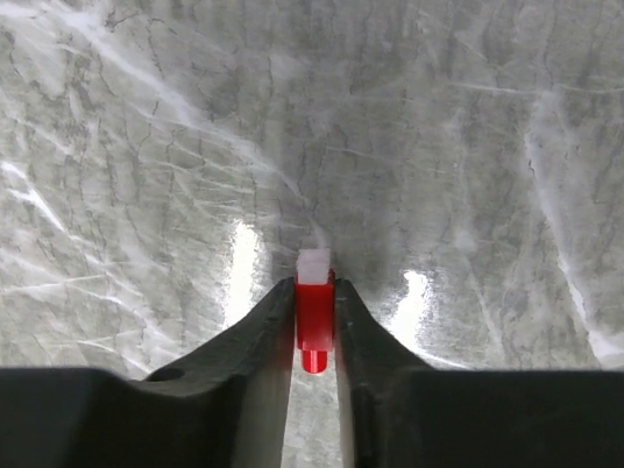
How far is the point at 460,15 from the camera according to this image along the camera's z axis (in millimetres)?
121

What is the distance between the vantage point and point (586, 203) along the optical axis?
13.6 centimetres

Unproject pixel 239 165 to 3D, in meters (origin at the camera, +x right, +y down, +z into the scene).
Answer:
(-0.022, -0.021, 0.139)

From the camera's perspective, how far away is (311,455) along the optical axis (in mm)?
175

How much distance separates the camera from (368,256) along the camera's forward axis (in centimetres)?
14.6

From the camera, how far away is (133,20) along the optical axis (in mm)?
127

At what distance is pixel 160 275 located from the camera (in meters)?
0.153

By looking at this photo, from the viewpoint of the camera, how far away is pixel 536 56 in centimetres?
12.4

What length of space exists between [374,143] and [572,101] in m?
0.057

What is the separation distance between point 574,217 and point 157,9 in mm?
136

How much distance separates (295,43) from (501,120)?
63 millimetres

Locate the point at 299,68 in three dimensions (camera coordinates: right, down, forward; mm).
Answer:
(-3, -47, 129)

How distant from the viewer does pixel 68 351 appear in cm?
16.6

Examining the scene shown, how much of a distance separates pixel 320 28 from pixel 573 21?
0.225 feet

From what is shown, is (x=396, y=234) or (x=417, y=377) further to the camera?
(x=396, y=234)

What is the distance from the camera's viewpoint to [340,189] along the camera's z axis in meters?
0.140

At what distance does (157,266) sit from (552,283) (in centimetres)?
12.9

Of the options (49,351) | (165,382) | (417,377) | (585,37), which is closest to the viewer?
(417,377)

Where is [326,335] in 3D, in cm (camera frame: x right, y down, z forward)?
(0.4, 3.0, 13.6)

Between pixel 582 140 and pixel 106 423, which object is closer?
pixel 106 423

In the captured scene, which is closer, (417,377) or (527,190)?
(417,377)

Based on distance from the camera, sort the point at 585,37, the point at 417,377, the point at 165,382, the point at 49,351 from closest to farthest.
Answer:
the point at 417,377 < the point at 165,382 < the point at 585,37 < the point at 49,351
